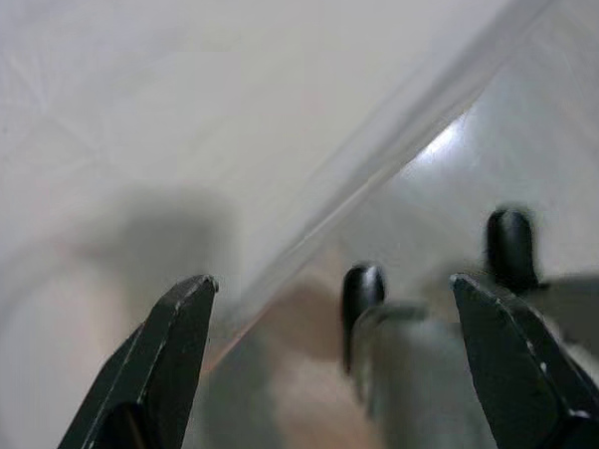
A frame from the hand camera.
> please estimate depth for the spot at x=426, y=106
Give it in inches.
About 8.8 inches
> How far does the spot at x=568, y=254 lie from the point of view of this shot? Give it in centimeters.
About 64.9 centimeters
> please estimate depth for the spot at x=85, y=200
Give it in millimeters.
About 218 millimeters
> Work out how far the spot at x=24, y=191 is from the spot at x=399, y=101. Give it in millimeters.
About 206 millimeters
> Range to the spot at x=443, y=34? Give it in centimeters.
About 21.1 centimeters
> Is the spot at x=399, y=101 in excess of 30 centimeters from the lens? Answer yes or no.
No
